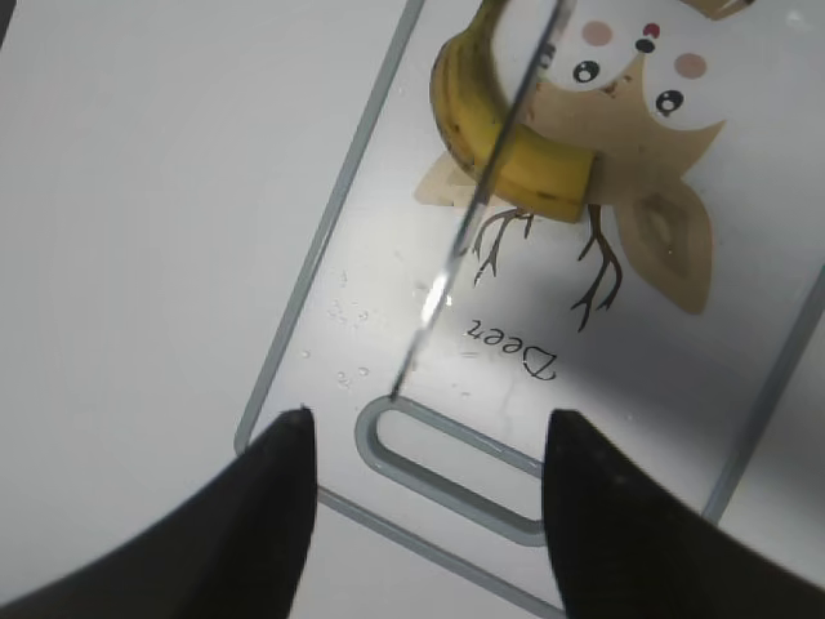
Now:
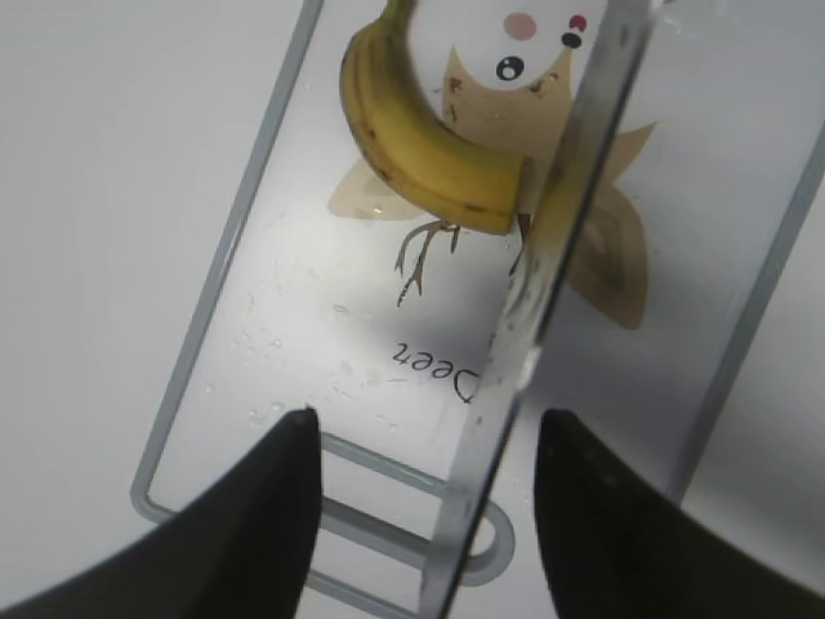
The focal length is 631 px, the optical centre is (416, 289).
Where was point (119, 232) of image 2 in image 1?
[235, 215]
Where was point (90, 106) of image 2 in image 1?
[217, 106]
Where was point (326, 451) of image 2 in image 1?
[405, 415]
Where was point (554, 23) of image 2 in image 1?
[629, 31]
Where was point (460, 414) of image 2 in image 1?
[528, 387]
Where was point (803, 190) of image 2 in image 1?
out of view
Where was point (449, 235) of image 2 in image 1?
[523, 222]
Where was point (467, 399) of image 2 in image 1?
[534, 373]
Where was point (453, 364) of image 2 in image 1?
[522, 340]
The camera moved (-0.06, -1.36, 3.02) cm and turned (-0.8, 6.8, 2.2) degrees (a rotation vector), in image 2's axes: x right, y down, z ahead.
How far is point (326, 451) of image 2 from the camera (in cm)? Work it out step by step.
In image 1: (405, 415)
Lens distortion: small
With the camera's turn undone = (405, 415) rotated by (0.8, -6.8, -2.2) degrees = (334, 409)
Shift in y = 409 - 451 = -42 px
Pixels from centre = 409 - 289 = 120 px
Depth = (focal length · move down - pixels from centre · move ahead) / shift = (631 · (-1.36) - 120 · 3.02) / (-42) = (-858.16 - 362.4) / (-42) = -1220.56 / (-42) = 29.1 cm
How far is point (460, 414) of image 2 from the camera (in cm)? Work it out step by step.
In image 1: (528, 387)
Lens distortion: small
With the camera's turn undone = (528, 387) rotated by (0.8, -6.8, -2.2) degrees = (455, 374)
Shift in y = 374 - 414 = -40 px
Pixels from centre = 374 - 289 = 85 px
Depth = (focal length · move down - pixels from centre · move ahead) / shift = (631 · (-1.36) - 85 · 3.02) / (-40) = (-858.16 - 256.7) / (-40) = -1114.86 / (-40) = 27.9 cm
